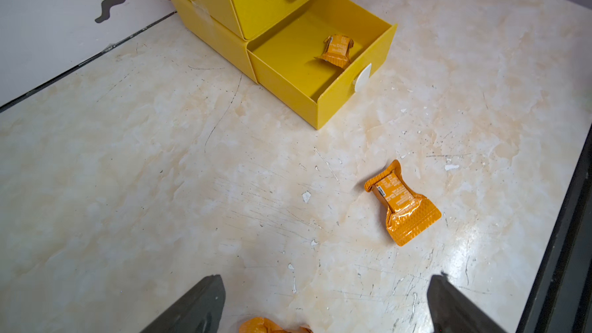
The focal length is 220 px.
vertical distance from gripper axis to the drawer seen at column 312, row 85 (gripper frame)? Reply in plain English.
In the gripper's frame, the drawer seen at column 312, row 85 sits relative to its pointing line, up or down, at 0.031 m up.
